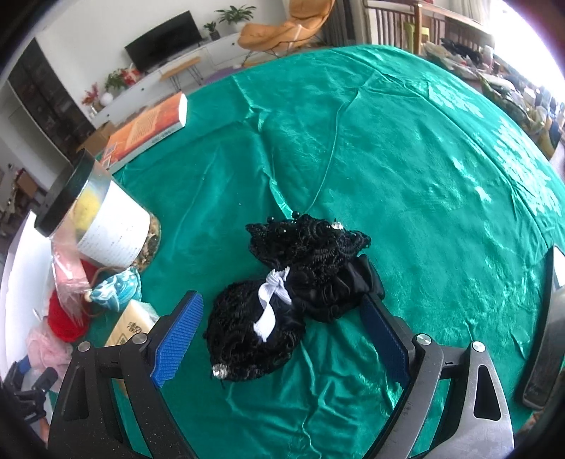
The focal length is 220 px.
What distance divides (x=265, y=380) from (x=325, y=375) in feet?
0.123

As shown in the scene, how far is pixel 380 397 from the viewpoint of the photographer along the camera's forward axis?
0.091m

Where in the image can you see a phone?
[547,331]

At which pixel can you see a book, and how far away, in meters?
(148,130), 0.297 meters

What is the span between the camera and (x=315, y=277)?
10.1 cm

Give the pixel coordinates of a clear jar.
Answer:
(102,219)

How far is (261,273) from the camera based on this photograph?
0.149m

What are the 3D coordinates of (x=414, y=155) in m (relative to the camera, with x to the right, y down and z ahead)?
(0.128, -0.073, 0.169)

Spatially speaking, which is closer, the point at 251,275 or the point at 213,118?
the point at 251,275

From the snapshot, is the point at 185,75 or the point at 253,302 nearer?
the point at 253,302

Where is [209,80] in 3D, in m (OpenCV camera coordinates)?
(-0.746, -1.624, 1.816)

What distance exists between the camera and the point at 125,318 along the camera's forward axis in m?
0.128

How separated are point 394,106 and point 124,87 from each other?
3.035m

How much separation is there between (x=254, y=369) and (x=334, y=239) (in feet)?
0.255

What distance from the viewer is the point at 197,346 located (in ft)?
0.439

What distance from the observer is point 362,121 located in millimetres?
205

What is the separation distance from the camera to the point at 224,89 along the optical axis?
0.335 m

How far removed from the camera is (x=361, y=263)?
0.110 m

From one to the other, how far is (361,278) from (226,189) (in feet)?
0.475

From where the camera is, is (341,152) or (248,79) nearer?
(341,152)
